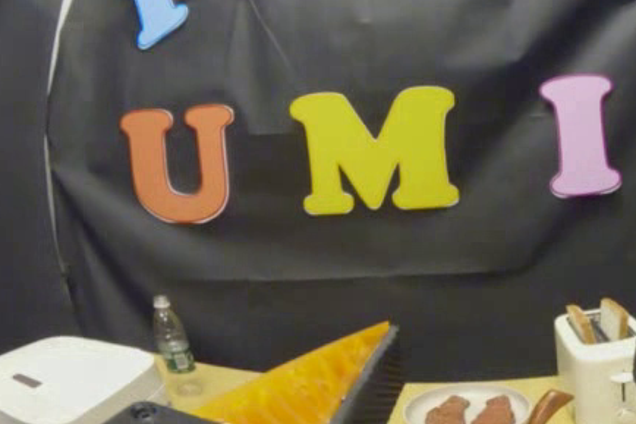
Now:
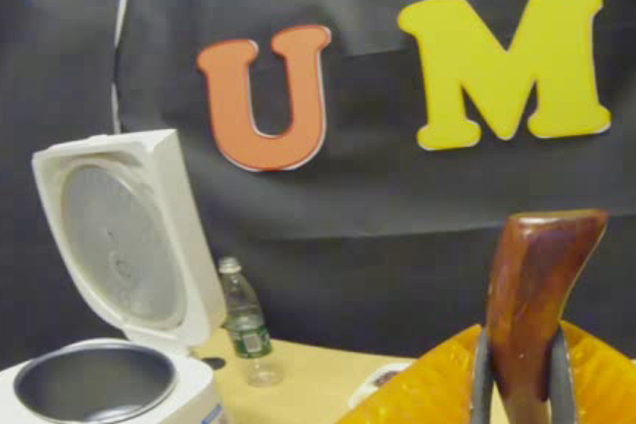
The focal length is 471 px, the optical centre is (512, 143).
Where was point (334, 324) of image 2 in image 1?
[238, 353]
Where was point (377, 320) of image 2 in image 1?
[272, 348]
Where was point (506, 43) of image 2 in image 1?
[375, 132]
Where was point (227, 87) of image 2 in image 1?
[146, 149]
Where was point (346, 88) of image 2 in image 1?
[246, 160]
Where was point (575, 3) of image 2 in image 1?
[432, 102]
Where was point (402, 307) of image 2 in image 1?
[292, 338]
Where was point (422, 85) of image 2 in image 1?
[308, 163]
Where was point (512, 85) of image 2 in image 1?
[379, 167]
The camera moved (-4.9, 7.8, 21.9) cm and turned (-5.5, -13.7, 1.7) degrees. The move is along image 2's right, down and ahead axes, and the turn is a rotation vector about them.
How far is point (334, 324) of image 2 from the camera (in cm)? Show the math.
Match in image 1: (238, 353)
Lens distortion: too large to triangulate
Depth ≈ 82.2 cm
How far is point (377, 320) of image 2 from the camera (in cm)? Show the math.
Match in image 1: (272, 348)
Lens distortion: too large to triangulate
Depth ≈ 83.7 cm
